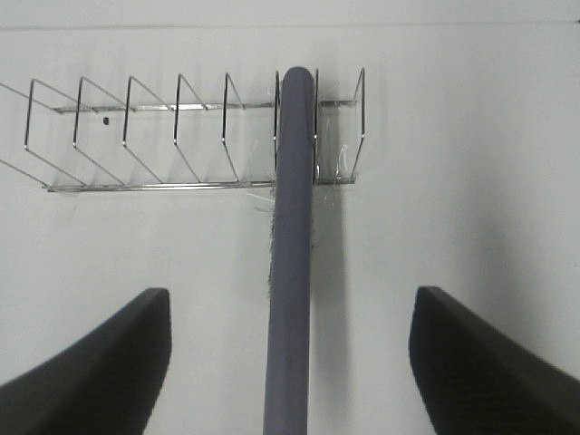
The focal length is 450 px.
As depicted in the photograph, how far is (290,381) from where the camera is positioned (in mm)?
292

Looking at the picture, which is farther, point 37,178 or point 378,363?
point 37,178

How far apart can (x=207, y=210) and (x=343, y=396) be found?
0.699ft

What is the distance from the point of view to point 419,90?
45.9 centimetres

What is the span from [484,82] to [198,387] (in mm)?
403

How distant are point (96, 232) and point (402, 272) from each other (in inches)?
11.70

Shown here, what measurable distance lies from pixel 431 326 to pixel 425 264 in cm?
33.9

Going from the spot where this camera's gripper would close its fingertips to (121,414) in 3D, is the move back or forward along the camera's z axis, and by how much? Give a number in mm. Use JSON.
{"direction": "back", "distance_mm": 32}

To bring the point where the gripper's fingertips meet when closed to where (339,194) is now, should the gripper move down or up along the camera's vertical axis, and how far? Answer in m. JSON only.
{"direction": "up", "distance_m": 0.039}

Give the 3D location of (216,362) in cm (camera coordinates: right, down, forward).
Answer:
(-6.8, 14.8, 41.9)

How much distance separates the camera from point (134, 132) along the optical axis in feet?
1.506

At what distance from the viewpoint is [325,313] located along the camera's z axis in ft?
1.393

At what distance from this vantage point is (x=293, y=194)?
0.338 m

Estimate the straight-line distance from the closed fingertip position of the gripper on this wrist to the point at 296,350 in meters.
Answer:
0.188

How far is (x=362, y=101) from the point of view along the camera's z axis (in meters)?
0.456

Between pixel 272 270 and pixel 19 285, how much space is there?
0.272 metres

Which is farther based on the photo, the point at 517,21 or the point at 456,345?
the point at 517,21

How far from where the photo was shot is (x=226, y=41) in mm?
475

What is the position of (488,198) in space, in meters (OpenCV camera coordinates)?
(0.191, -0.004, 0.439)

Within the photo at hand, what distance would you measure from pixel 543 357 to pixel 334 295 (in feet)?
0.635

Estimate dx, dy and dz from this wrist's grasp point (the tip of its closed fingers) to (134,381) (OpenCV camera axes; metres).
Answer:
(-0.032, 0.006, -0.026)

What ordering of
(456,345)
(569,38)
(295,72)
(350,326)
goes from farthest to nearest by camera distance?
(569,38) → (350,326) → (295,72) → (456,345)

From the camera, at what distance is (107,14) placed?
48.3 centimetres

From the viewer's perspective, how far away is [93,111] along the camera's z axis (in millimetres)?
463

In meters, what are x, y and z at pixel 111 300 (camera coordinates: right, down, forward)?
(-0.168, 0.093, 0.431)

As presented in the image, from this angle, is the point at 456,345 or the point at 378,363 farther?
the point at 378,363

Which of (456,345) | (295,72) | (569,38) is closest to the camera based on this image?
(456,345)
